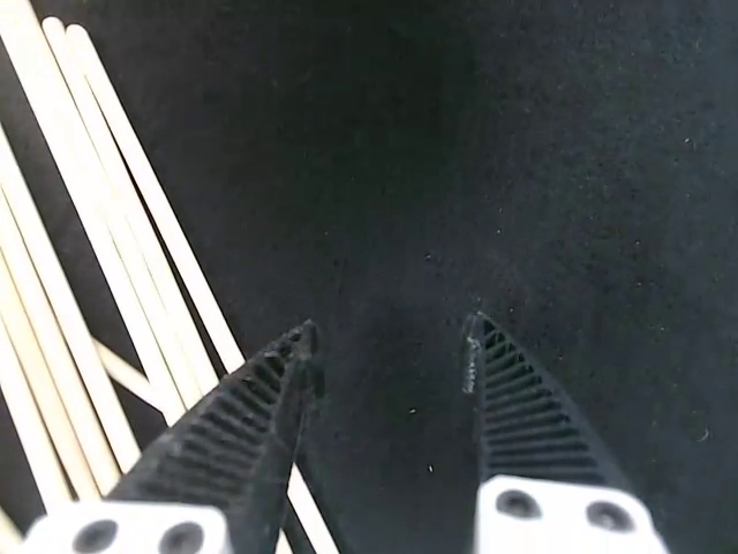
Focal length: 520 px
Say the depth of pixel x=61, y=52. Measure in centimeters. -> 16.0 centimeters.
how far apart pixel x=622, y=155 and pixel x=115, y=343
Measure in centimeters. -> 18.1 centimeters.
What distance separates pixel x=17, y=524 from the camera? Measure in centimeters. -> 14.3 centimeters.
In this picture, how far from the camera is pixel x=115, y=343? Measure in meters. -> 0.152 meters.
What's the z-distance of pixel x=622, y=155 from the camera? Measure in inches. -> 7.5 inches.
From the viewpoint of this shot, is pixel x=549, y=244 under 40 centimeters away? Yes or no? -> Yes.
